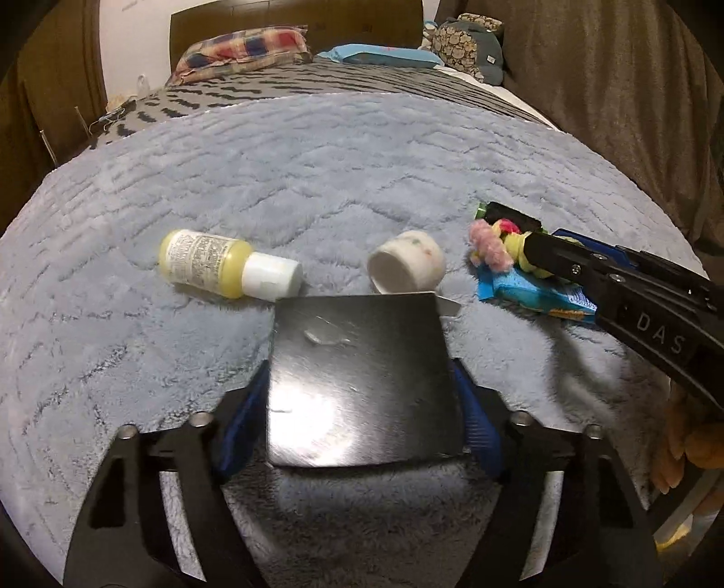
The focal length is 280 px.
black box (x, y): x=362, y=380
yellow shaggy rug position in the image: not in frame
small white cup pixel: x=407, y=267
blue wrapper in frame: true
